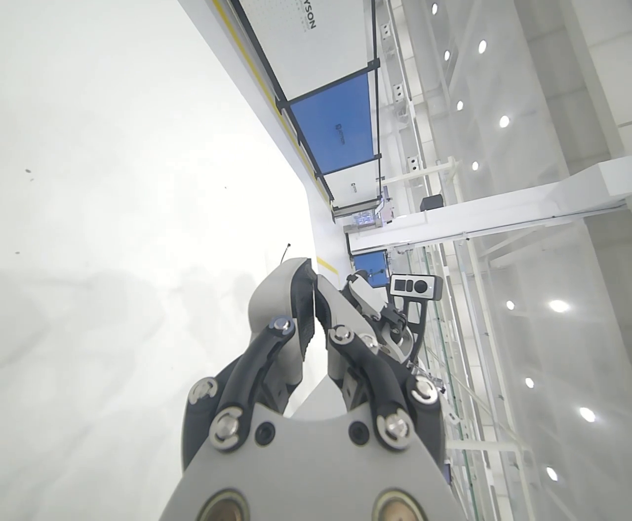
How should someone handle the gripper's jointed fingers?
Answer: Keep your hands clear of the joints while it's powered, as they could pinch.
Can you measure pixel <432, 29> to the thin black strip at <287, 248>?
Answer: ~573.9cm
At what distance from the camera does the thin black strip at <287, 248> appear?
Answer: ~52.3cm
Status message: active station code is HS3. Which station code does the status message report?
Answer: HS3
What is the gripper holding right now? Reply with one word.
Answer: Nothing
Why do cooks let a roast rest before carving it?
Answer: So it keeps more of its juices
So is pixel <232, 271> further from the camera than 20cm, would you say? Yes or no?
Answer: yes
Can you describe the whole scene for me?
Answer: A grey and black robot gripper points into a bright indoor space that appears turned on its side. A large, plain white surface fills the left, while blue and white panels with black edges run along the top middle. On the right are white beams and a ceiling with many small round lights.
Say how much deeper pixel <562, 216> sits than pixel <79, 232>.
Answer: ~213.5cm
